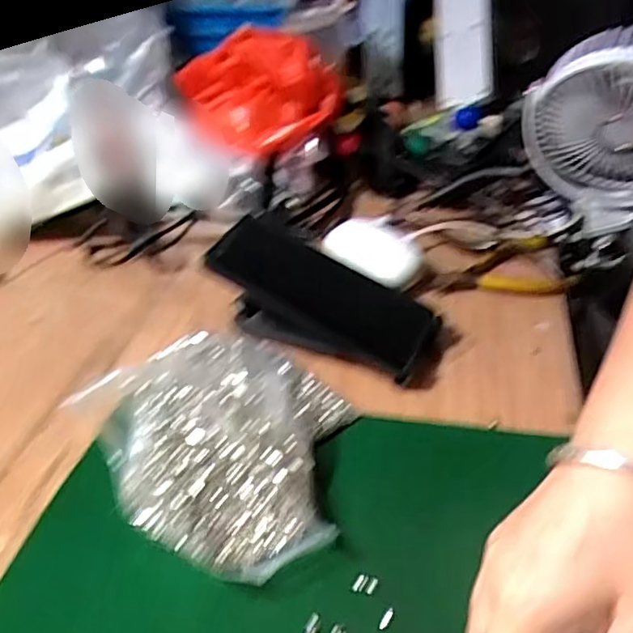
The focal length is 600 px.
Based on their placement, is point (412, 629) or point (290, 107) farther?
point (290, 107)

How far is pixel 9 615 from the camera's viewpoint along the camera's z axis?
297mm

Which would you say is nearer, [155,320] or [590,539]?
[590,539]

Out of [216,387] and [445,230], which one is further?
[445,230]

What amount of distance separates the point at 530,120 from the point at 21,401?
0.511m

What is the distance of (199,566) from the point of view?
12.22 inches

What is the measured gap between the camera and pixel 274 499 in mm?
331

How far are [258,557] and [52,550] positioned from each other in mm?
109

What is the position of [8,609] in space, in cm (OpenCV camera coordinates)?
(-15.3, 14.6, 29.9)

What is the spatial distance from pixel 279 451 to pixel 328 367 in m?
0.100

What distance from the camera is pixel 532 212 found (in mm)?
577

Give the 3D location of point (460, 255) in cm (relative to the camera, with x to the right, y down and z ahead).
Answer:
(12.7, -5.4, 52.8)

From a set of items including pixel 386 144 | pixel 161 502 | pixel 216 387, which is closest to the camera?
pixel 161 502

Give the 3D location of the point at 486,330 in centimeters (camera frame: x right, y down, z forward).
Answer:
(12.8, 1.1, 45.4)

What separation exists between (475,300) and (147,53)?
43.9cm

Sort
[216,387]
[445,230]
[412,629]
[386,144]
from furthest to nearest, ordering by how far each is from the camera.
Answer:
[386,144]
[445,230]
[216,387]
[412,629]

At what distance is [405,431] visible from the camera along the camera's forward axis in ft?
1.256

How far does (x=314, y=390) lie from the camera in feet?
1.284

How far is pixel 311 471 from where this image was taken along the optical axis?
34.7cm

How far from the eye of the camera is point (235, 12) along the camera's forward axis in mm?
877

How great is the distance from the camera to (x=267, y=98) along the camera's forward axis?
2.156 feet

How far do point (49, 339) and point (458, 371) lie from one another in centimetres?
32.3

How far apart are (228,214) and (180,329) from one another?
0.174m
